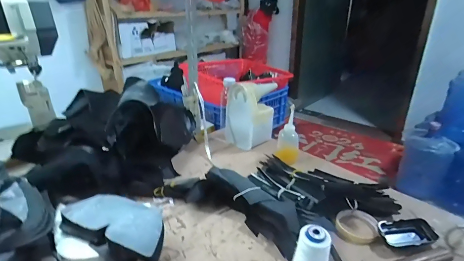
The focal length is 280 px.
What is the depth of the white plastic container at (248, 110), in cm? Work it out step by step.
Edge pixels: (248, 81), (248, 150)
Real size: about 22.9 cm
Apparent size = 150 - 81 = 69 px
Distance = focal length * real size / apparent size = 280 * 22.9 / 69 = 92.9 cm
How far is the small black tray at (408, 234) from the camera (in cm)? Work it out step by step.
Edge pixels: (380, 234), (434, 231)
Real size: about 10.8 cm
Apparent size = sqrt((434 - 380)^2 + (234 - 231)^2) = 54 px
Distance = focal length * real size / apparent size = 280 * 10.8 / 54 = 56.0 cm
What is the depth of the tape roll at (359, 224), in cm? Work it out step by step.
Edge pixels: (335, 227), (377, 227)
Real size: about 9.0 cm
Apparent size = 377 - 335 = 42 px
Distance = focal length * real size / apparent size = 280 * 9.0 / 42 = 60.0 cm
